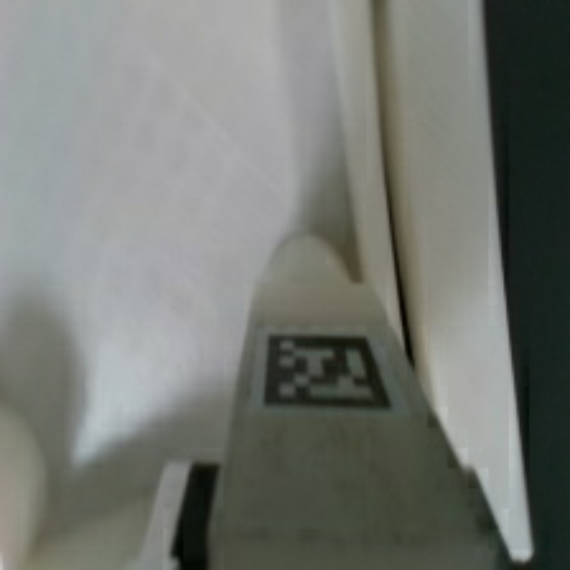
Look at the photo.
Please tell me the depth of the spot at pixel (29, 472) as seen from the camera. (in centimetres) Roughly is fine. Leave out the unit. 13
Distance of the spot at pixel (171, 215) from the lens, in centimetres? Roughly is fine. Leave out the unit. 13
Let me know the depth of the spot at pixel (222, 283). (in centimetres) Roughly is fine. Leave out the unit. 13
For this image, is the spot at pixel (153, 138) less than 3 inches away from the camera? no
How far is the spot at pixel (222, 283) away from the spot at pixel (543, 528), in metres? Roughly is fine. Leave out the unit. 0.12
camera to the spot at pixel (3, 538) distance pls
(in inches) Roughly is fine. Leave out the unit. 5
